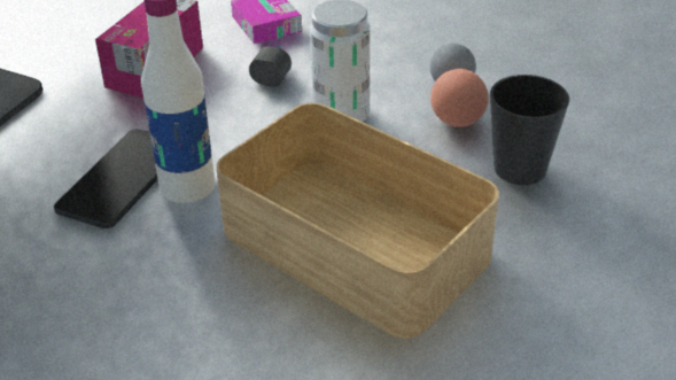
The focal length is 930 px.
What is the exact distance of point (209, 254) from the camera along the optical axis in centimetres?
93.0

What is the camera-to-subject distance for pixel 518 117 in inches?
36.88

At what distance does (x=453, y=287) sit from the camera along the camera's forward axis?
2.825 feet

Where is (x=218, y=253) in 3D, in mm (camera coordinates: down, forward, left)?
(62, 931, 118)

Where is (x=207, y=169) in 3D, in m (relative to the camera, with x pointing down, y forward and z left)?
(-0.022, 0.982, 0.137)

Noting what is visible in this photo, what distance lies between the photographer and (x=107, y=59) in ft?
3.70

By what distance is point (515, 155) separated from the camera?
975mm

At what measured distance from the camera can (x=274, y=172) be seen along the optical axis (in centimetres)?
99.7

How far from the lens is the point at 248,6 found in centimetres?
126.3

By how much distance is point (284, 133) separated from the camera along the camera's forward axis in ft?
3.22

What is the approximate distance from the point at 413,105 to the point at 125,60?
34.9 centimetres

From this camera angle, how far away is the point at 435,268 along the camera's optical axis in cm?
80.9

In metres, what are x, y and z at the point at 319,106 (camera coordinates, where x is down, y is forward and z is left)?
(-0.088, 0.984, 0.019)
